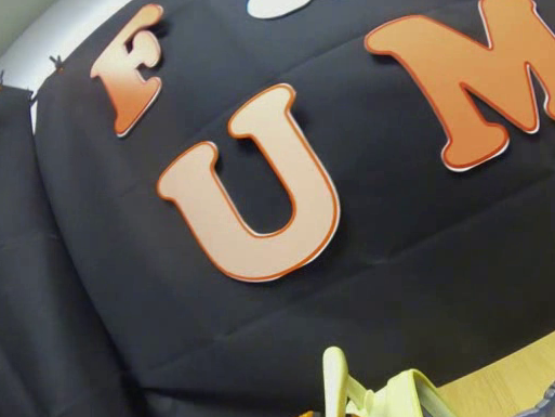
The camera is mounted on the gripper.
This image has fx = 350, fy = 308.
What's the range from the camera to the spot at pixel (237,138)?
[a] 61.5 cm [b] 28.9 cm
[a]
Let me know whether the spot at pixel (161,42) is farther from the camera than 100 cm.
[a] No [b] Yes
[a]
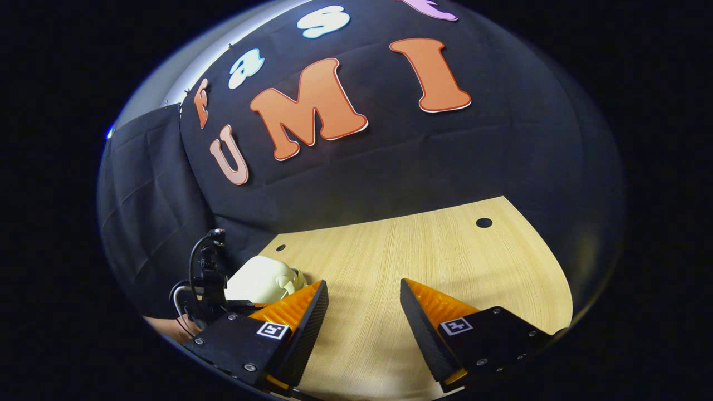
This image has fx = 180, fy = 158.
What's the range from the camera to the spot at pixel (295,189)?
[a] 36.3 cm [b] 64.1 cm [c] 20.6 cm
[b]
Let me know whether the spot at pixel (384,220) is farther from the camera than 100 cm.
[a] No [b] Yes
[a]
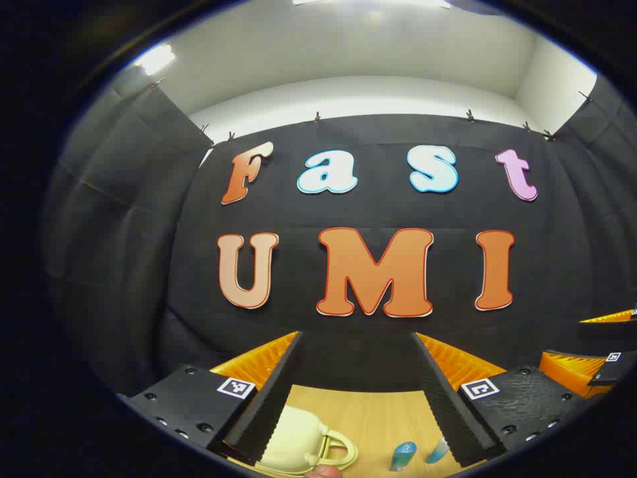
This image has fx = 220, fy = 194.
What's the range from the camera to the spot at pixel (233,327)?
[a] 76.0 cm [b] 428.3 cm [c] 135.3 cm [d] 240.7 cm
[a]
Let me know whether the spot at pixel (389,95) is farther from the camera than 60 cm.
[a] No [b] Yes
[b]
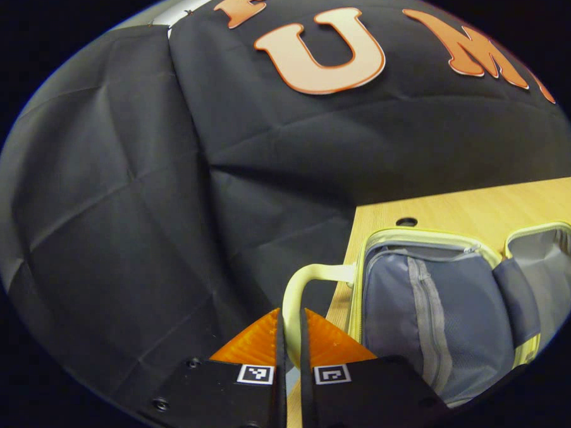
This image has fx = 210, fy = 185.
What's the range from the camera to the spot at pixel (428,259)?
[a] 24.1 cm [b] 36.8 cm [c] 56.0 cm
[a]
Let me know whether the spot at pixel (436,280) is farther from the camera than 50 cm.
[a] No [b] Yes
[a]
